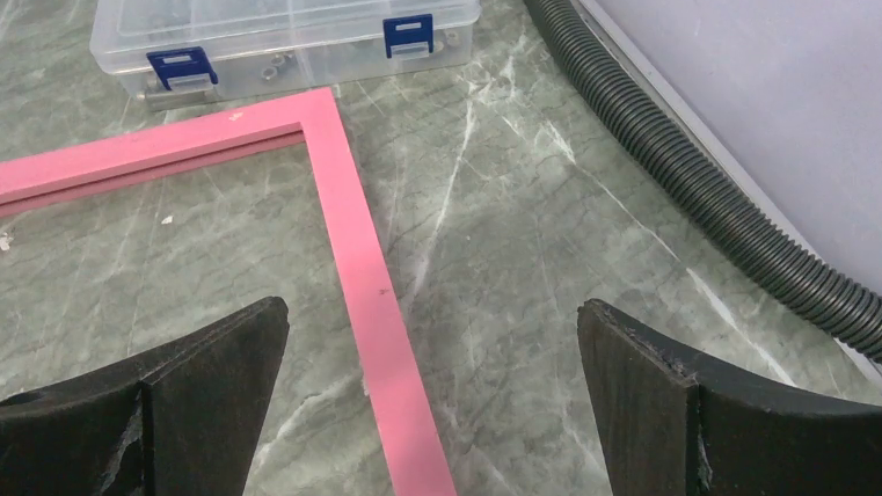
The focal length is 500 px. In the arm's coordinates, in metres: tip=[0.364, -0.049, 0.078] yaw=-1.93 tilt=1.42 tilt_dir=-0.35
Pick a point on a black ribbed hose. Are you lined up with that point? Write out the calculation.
Black ribbed hose: pixel (692, 179)
Going straight down, the gripper lands at: (442, 381)
Gap right in the picture ≈ 0.119 m
Gap up in the picture ≈ 0.091 m
Picture right, in the arm's axes = (cos(yaw), sin(yaw)) = (cos(-1.93), sin(-1.93)) = (-0.352, -0.936)
Picture up, in the arm's axes = (-sin(yaw), cos(yaw)) = (0.936, -0.352)
Move = gap right × picture right + gap up × picture up = 0.119 × (-0.352, -0.936) + 0.091 × (0.936, -0.352) = (0.043, -0.143) m
New position = tip + move = (0.364, -0.049) + (0.043, -0.143) = (0.407, -0.192) m
Distance to move = √(0.043² + (-0.143)²) = 0.149 m
Lined up (within 0.02 m)? 0.149 ≥ 0.02, so no
